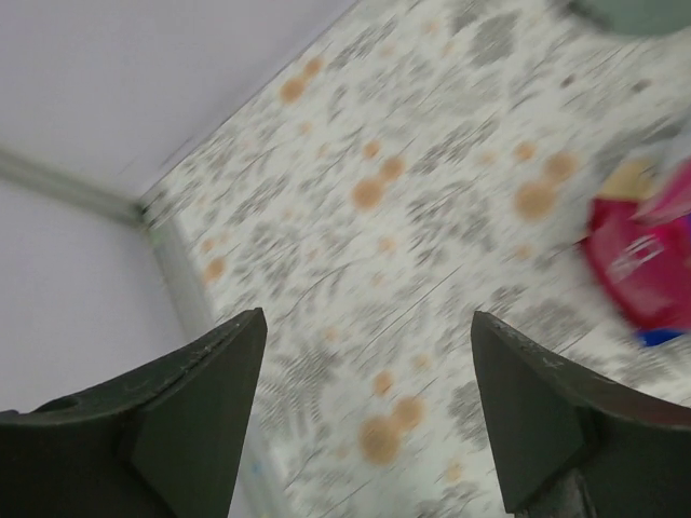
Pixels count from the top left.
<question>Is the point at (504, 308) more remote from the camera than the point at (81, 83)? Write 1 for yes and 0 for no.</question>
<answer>0</answer>
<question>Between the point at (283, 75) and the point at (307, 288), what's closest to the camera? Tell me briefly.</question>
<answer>The point at (307, 288).</answer>
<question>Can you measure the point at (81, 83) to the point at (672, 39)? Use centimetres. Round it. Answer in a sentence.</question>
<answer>It comes to 63 cm.</answer>
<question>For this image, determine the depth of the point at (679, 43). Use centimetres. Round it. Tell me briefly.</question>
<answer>Roughly 42 cm from the viewpoint.</answer>
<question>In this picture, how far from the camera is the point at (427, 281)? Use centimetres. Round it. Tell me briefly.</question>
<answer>Approximately 47 cm.</answer>
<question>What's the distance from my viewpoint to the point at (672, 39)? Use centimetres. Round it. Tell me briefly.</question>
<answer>42 cm or so.</answer>
